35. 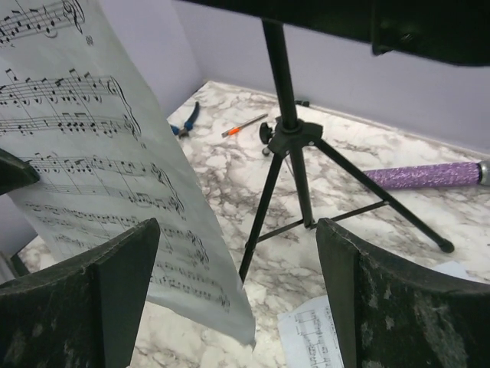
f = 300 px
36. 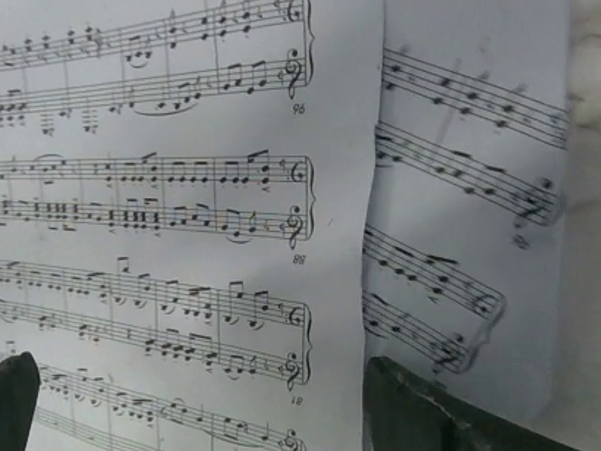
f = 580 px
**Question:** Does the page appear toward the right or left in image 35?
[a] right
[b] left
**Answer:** b

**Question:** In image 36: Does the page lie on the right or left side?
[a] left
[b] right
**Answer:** a

